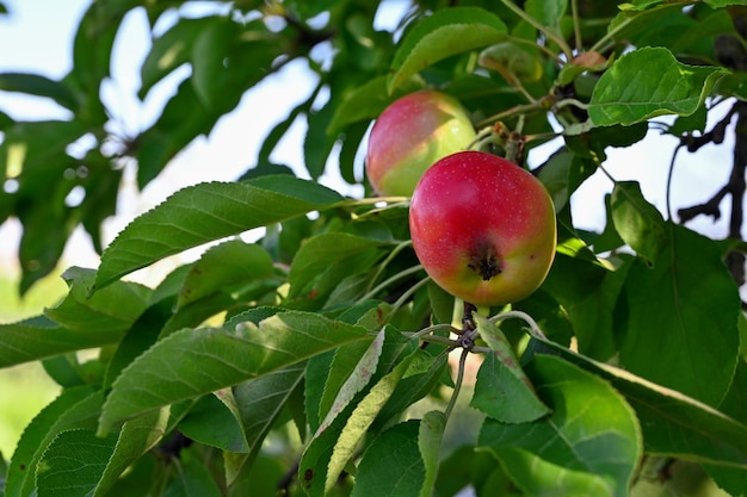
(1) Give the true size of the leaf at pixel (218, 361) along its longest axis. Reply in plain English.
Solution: 0.096 meters or so.
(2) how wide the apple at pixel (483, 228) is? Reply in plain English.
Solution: Close to 0.058 meters.
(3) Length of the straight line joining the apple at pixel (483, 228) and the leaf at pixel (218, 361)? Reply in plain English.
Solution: About 0.127 meters apart.
